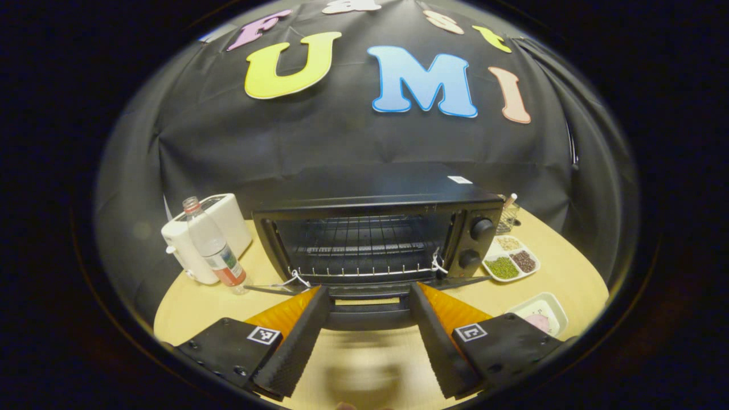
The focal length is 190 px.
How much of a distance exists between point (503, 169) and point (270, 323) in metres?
0.79

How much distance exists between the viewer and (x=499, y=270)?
0.896 feet

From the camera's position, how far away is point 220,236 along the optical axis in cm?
24.1

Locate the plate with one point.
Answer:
[538,316]

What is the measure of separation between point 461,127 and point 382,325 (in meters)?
0.61

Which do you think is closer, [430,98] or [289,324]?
[289,324]

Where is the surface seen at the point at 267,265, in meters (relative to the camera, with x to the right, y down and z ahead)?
(-0.223, 0.147, 0.354)

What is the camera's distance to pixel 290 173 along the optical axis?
0.52m

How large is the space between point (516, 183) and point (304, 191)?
797mm

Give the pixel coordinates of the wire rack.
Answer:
(364, 250)

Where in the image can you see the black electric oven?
(375, 188)

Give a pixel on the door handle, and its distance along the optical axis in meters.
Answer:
(367, 318), 0.119 meters

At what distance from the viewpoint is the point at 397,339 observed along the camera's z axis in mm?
183

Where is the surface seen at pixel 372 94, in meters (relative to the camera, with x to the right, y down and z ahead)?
(0.019, -0.370, 0.423)

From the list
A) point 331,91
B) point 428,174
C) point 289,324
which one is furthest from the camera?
point 331,91

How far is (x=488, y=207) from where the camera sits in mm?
204

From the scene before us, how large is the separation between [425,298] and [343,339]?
173mm

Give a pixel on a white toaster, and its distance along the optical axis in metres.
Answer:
[234,228], 0.369 metres

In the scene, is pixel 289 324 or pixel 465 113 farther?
pixel 465 113

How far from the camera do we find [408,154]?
20.17 inches

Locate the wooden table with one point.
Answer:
(194, 302)

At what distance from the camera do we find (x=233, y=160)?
0.48m

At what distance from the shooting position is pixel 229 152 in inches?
18.21
